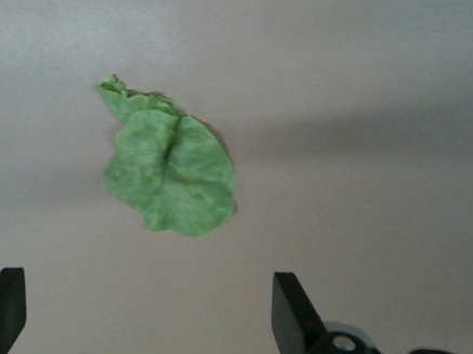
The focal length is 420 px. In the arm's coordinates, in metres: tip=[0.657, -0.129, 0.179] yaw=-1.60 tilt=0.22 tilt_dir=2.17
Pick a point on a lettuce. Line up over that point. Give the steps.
Lettuce: at (169, 169)
Going straight down, the gripper lands at: (202, 164)
Offset right in the picture ~ -0.027 m
Offset up in the picture ~ -0.005 m
Picture right, in the arm's axes = (cos(yaw), sin(yaw)) = (cos(-1.60), sin(-1.60)) = (-0.029, -1.000)
Picture up, in the arm's axes = (-sin(yaw), cos(yaw)) = (1.000, -0.029)
Move = offset right * picture right + offset up * picture up = -0.027 * (-0.029, -1.000) + (-0.005) * (1.000, -0.029) = (-0.004, 0.027) m
New position = tip + move = (0.657, -0.129) + (-0.004, 0.027) = (0.653, -0.102) m
Length of the move = sqrt((-0.004)**2 + 0.027**2) = 0.027 m
Lined up before moving (within 0.02 m)? 0.027 >= 0.02, so no
